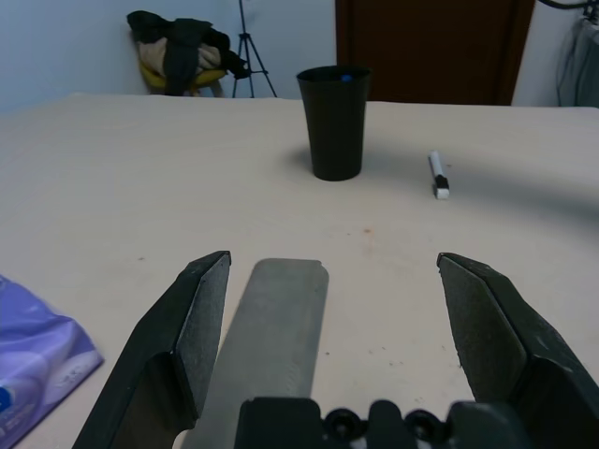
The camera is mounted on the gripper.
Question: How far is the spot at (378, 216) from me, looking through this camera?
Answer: 35.5cm

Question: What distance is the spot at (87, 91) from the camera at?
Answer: 142.8cm

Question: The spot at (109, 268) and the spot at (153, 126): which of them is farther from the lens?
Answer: the spot at (153, 126)

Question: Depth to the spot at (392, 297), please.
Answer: 26.5cm

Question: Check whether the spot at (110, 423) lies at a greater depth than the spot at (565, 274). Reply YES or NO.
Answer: NO

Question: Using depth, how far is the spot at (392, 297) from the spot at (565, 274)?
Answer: 12.8cm

